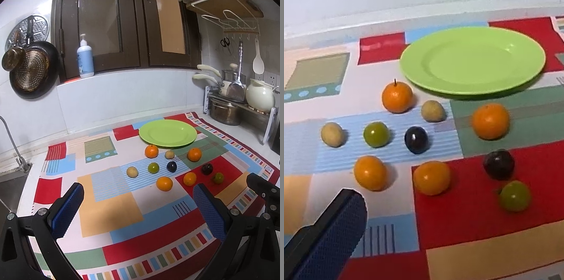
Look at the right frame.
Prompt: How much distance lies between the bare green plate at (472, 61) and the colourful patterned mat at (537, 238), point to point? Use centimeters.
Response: 31.1 centimeters.

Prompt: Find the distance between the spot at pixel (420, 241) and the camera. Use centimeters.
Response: 26.5 centimeters.

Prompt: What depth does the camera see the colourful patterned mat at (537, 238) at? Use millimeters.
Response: 248 millimeters.

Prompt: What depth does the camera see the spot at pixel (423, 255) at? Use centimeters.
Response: 25.5 centimeters.

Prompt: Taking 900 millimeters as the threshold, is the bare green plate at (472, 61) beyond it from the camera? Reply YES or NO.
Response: NO.

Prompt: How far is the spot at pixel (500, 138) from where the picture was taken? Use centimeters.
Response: 34.9 centimeters.

